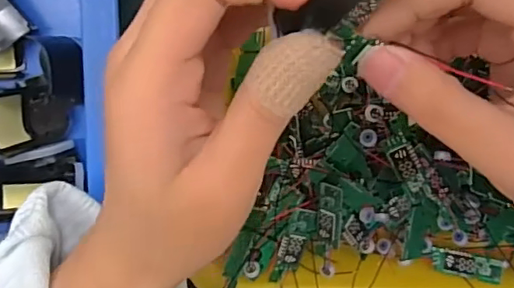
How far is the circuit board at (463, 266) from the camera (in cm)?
27.6
